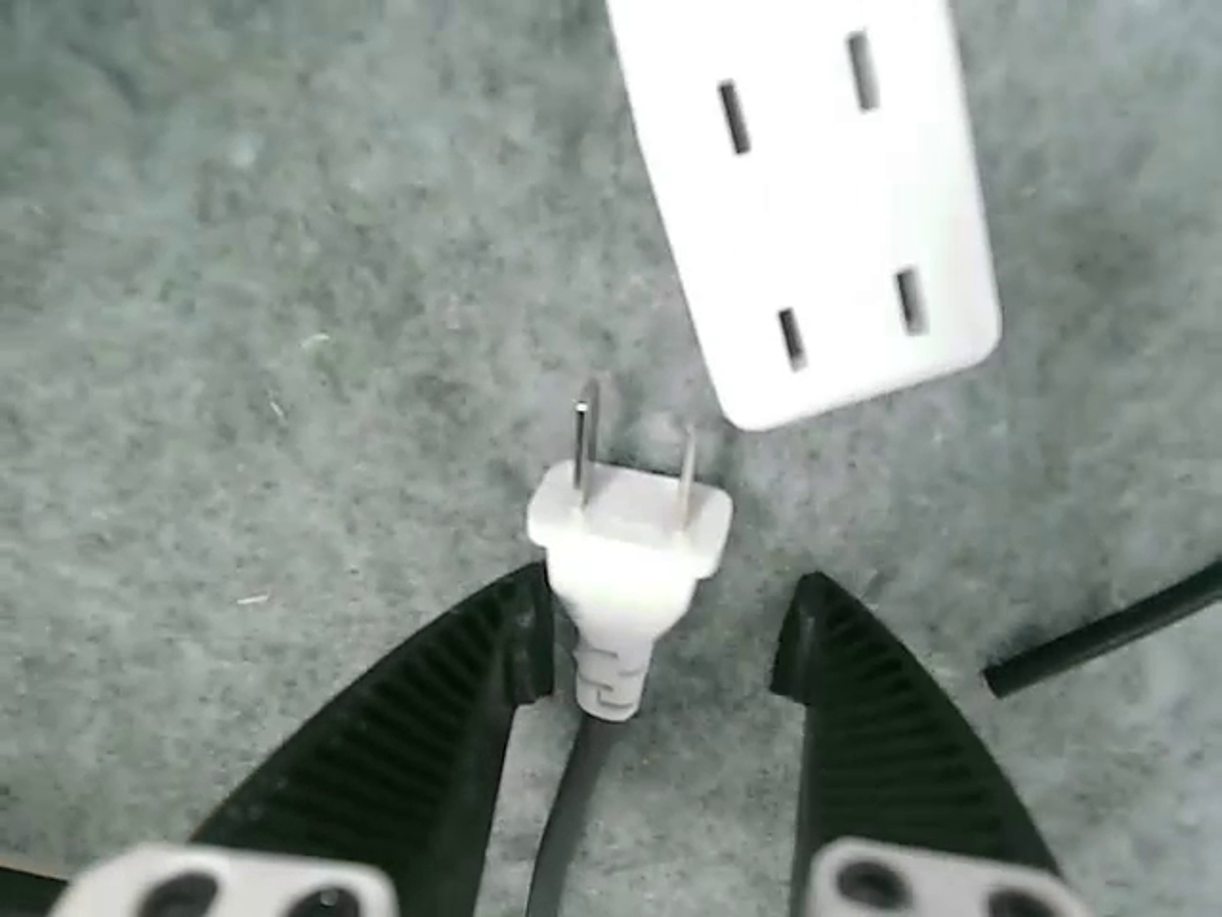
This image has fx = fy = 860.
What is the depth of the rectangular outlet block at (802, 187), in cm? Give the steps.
Actual span ≈ 3.0 cm
Edges: (664, 220), (972, 148)
Span in the image = √((972 − 664)² + (220 − 148)²) = 316 px
Distance from the camera = focal length × actual span / span in the image = 860 × 3.0 / 316 = 8.2 cm
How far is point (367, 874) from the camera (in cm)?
7.0
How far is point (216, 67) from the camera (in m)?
0.094
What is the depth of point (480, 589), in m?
0.123
